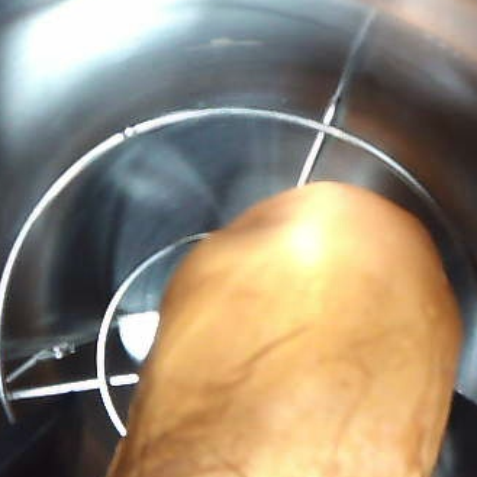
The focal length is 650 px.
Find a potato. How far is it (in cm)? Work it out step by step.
Location: (271, 466)
Endpoints: (142, 373), (438, 448)
Size in the image = sqrt((438 - 142)^2 + (448 - 373)^2) = 305 px
Actual size: about 4.5 cm
Depth = focal length * actual size / size in the image = 650 * 4.5 / 305 = 9.6 cm
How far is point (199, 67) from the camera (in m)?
0.127
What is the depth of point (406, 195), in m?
0.138
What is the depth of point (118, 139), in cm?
13.8
